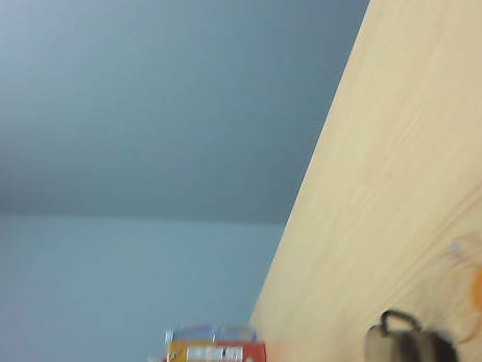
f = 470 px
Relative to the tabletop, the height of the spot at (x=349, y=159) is 0.0 in.
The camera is 9.7 in above the tabletop.
